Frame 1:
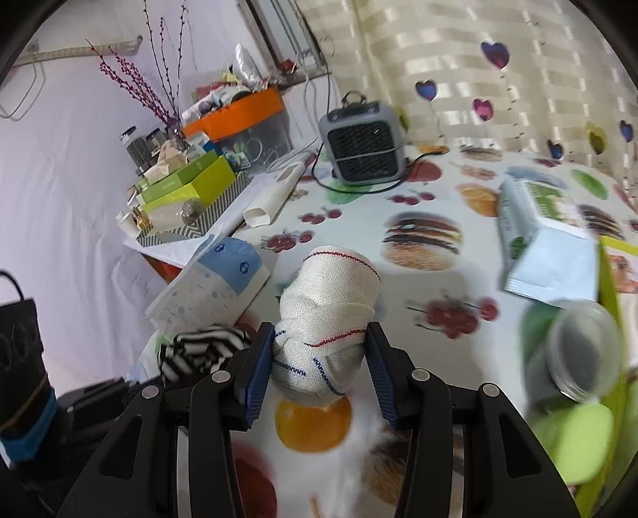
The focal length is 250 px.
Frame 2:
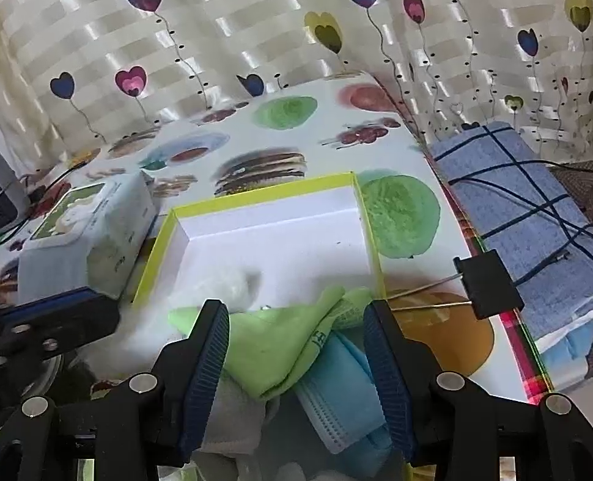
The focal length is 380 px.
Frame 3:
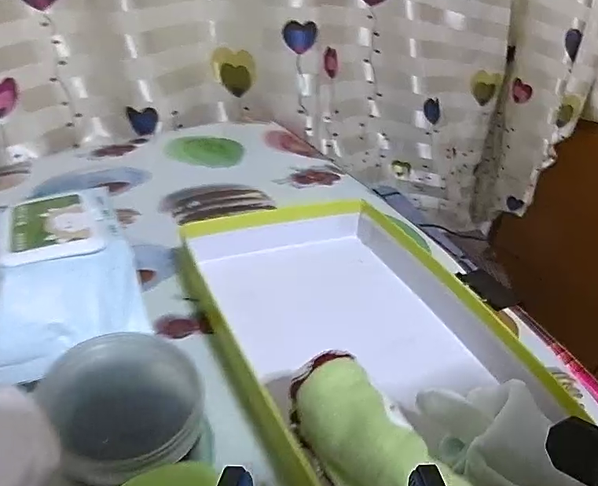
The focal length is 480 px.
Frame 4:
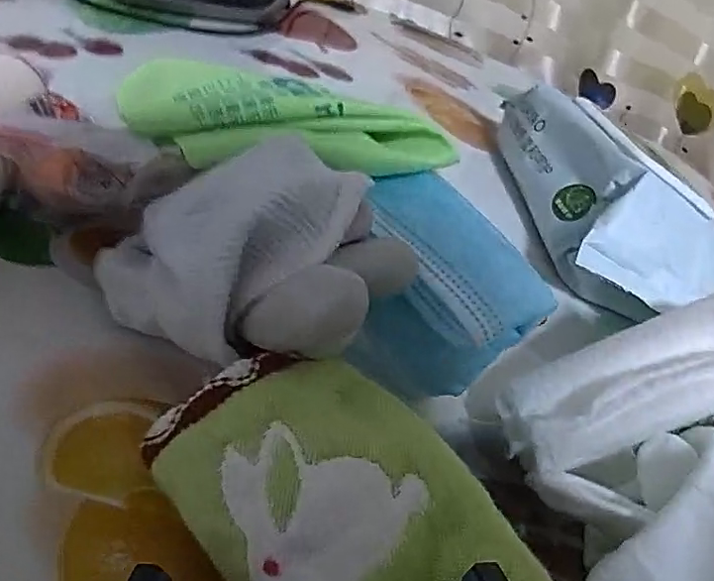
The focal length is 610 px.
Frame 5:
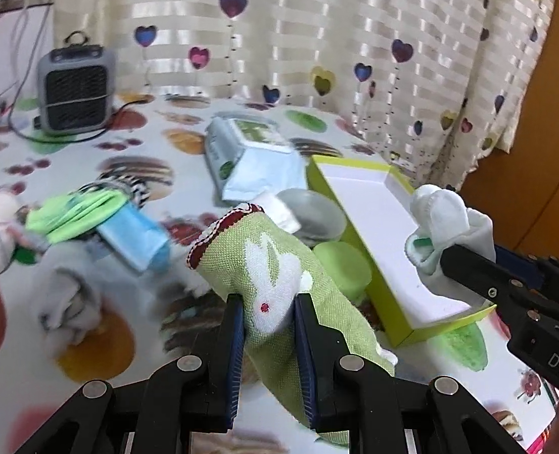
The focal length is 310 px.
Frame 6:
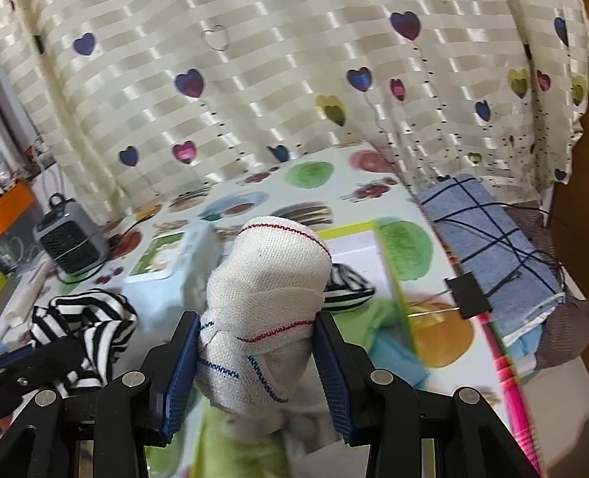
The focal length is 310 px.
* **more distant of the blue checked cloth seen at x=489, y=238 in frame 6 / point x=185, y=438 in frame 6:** the blue checked cloth seen at x=489, y=238 in frame 6
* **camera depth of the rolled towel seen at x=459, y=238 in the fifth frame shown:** 15 cm
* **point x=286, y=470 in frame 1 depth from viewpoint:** 14 cm
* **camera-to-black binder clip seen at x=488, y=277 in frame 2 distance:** 22 cm
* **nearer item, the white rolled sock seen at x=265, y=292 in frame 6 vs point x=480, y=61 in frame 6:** the white rolled sock seen at x=265, y=292 in frame 6
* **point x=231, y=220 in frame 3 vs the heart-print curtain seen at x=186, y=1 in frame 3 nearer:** point x=231, y=220 in frame 3
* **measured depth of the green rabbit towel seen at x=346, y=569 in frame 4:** 11 cm
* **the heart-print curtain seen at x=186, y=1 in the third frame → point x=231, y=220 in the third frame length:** 37 cm
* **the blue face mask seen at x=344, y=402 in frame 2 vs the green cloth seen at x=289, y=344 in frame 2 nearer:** the blue face mask
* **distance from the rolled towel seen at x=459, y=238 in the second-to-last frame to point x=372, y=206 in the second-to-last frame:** 29 cm
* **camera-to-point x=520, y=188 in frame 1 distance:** 18 cm
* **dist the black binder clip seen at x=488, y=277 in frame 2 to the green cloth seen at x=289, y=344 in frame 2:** 14 cm
